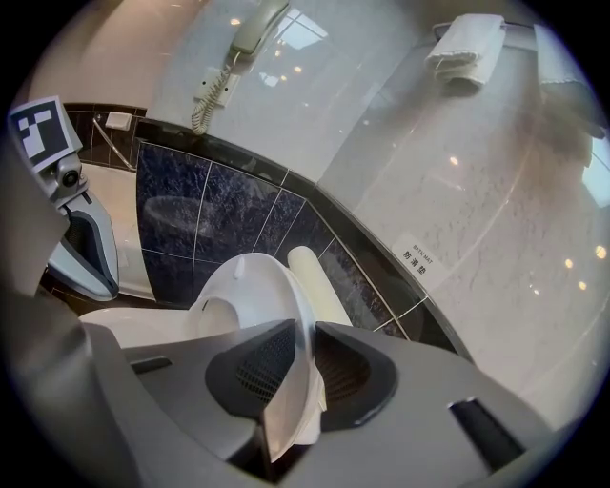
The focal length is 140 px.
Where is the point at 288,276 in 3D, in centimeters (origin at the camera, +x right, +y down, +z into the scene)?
(-1.7, 2.6, 13.3)

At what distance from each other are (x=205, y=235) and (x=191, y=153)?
28.7 cm

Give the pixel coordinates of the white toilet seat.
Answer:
(246,290)

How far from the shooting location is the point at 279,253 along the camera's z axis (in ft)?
2.06

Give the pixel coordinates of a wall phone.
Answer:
(250, 33)

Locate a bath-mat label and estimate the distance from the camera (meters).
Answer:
(424, 259), 0.194 meters

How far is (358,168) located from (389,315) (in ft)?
1.16

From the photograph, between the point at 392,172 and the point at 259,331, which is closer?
the point at 259,331

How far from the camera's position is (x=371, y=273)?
0.883ft

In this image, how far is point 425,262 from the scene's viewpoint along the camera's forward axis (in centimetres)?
19.2

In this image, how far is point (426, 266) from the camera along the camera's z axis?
0.19m

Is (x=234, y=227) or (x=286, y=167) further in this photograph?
(x=234, y=227)

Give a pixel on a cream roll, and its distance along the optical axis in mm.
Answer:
(320,284), 314 mm

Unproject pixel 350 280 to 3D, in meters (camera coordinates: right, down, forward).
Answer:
(0.099, 0.070, 0.309)

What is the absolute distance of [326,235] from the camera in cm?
40.1

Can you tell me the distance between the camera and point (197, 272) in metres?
0.57

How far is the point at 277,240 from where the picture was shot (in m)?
0.61

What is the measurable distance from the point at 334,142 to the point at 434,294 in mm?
489

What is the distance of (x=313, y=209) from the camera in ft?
1.57

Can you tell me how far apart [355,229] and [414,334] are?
0.781ft

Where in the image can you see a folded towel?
(467, 47)
